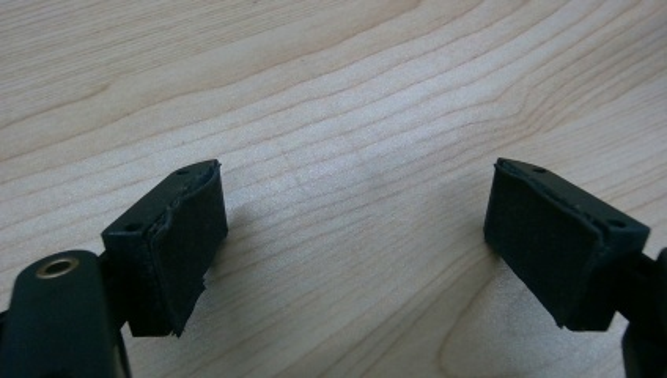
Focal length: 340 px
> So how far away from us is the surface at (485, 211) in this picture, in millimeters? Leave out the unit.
105
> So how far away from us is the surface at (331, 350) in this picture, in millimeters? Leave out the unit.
88
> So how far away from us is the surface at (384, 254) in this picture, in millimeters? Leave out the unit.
99
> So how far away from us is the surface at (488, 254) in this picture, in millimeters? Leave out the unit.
99
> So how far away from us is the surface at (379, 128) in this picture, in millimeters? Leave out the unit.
117
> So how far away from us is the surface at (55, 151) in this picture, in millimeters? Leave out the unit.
111
